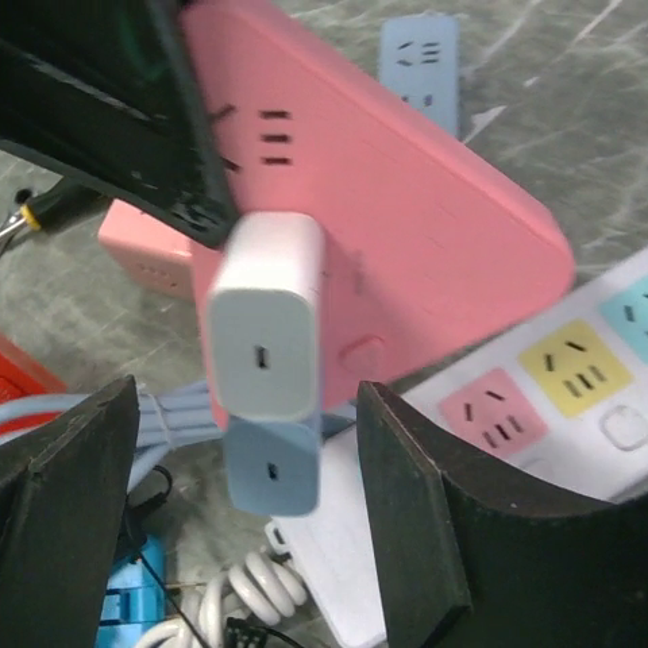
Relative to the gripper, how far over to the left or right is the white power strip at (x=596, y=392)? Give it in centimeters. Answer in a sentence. Seen from the wrist camera, the white power strip at (x=596, y=392) is offset from the fingertips by 14.2 centimeters to the right.
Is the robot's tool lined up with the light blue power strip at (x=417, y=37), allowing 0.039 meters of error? nope
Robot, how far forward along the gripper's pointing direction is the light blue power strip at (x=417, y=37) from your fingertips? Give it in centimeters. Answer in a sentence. Looking down the gripper's axis, the fingertips are behind the light blue power strip at (x=417, y=37) by 26.4 centimeters.
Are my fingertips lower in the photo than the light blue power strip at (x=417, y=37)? Yep.
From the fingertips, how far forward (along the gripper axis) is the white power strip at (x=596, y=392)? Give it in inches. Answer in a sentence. Ignoring sideways offset, the white power strip at (x=596, y=392) is ahead of the fingertips along the approach axis by 2.1 inches.
